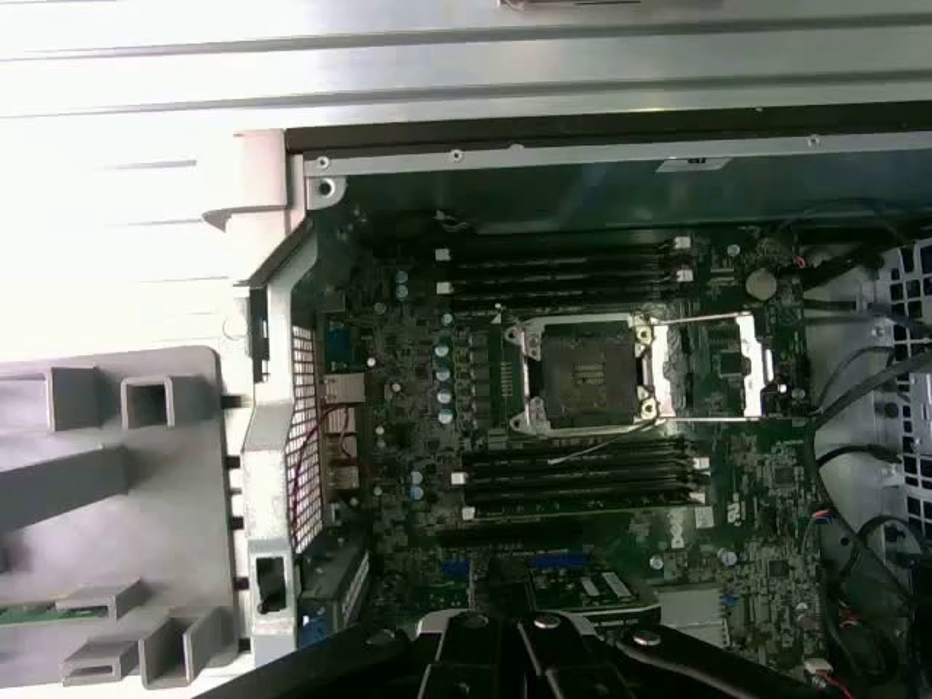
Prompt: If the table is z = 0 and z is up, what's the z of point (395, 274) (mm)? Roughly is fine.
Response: Its height is 22 millimetres.

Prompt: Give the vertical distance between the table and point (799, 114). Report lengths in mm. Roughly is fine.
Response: It's 165 millimetres up.

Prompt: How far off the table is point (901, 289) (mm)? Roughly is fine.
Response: Its height is 16 millimetres.

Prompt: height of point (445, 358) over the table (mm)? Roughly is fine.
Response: It's 20 millimetres up.

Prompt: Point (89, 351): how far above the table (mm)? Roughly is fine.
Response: Its height is 0 millimetres.

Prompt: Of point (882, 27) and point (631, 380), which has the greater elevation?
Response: Point (631, 380) is higher.

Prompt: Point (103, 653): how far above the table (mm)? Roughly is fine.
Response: It's 22 millimetres up.

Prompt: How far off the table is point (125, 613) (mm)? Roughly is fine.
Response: It's 20 millimetres up.

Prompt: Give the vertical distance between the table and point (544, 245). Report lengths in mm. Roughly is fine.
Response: Its height is 19 millimetres.

